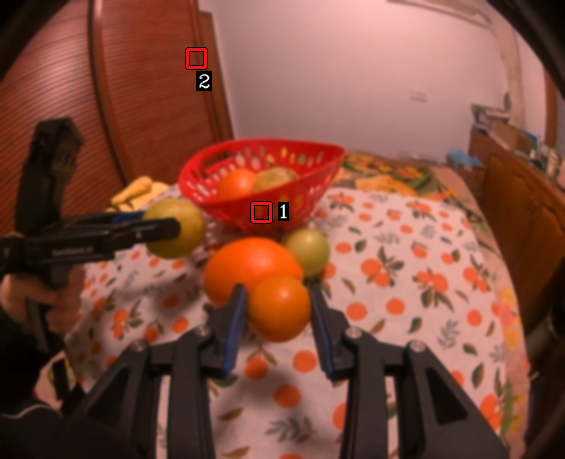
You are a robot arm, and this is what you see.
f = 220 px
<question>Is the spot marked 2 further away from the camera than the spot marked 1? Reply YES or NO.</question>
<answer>YES</answer>
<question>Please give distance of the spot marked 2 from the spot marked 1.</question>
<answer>53 inches</answer>
